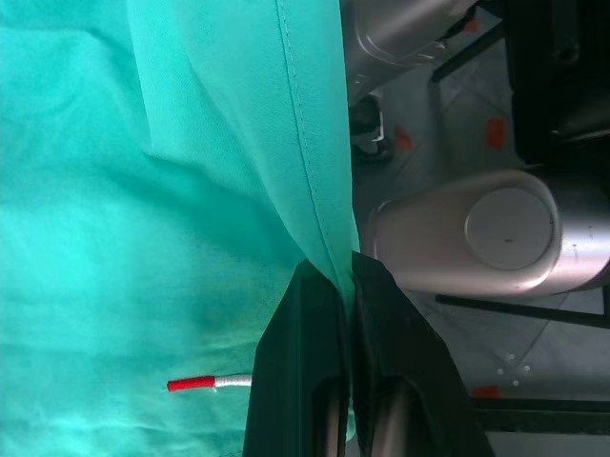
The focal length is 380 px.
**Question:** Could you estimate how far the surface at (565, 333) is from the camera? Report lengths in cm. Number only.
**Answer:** 83.5

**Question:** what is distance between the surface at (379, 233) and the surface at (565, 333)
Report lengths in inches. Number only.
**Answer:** 29.5

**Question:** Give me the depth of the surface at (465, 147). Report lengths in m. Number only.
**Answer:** 0.862

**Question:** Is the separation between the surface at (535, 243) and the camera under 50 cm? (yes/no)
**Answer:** Yes

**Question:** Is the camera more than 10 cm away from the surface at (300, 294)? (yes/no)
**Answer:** No

